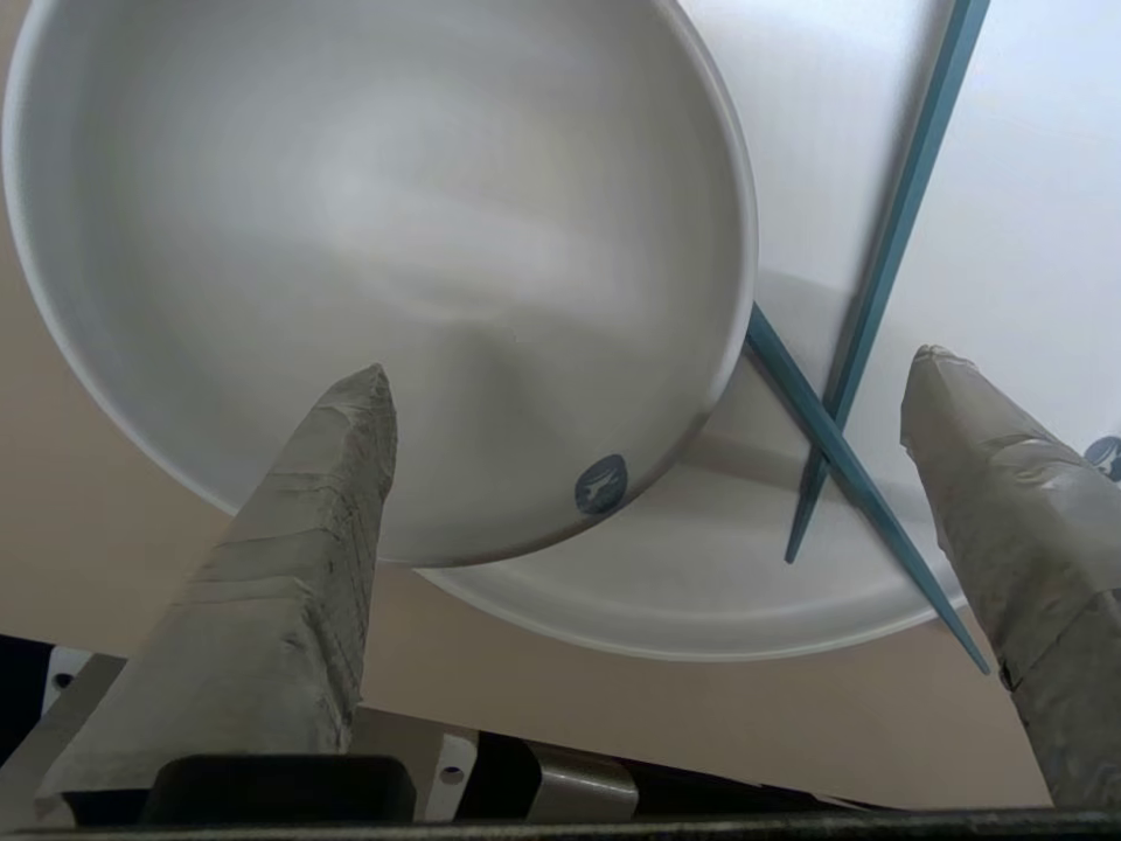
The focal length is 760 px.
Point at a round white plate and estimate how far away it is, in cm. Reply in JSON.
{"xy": [419, 185], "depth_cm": 15.3}
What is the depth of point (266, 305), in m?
0.151
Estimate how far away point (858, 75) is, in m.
0.157
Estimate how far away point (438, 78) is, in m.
0.138
